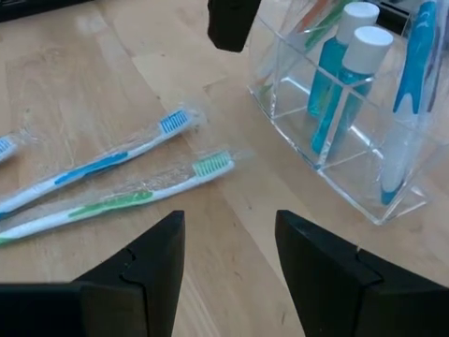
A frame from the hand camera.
Operator: Should the gripper move to the right or to the left in order to pull away from the blue-bristled toothbrush at [175, 123]?
Robot: Right
Operator: For a robot that picked up the blue-bristled toothbrush at [175, 123], which way would it carry it to reach the blue bottle at [358, 14], left or right in the frame?
Robot: Right
Operator: Measured from the white toothbrush at [0, 149], is the blue bottle at [358, 14] up or down in the camera frame?
Robot: Up
Operator: To line up with the white toothbrush at [0, 149], should the gripper sidestep left or right?
Robot: Left
Operator: Up or down in the image: which way must the blue-bristled toothbrush at [175, 123] move to reach the blue bottle at [358, 14]?
Robot: Up
Operator: Along the gripper's pointing axis, does a displacement of 400 millimeters bring the fingertips beyond the plane level with the blue-bristled toothbrush at [175, 123]?
Robot: Yep
